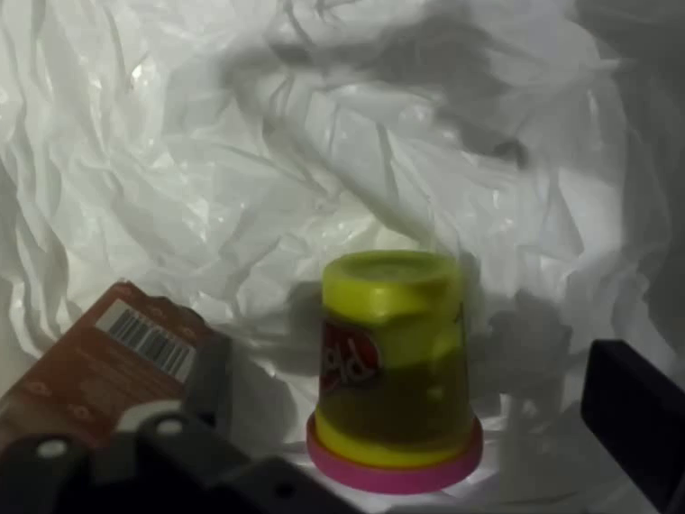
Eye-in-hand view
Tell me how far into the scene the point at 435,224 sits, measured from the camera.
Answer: roughly 19.3 cm
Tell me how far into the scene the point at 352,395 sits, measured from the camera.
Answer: roughly 17.7 cm
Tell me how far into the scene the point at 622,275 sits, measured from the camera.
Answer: roughly 19.4 cm
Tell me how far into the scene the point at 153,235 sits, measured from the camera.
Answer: roughly 19.9 cm
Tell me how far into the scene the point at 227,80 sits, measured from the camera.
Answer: roughly 18.1 cm
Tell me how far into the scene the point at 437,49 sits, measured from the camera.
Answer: roughly 17.2 cm
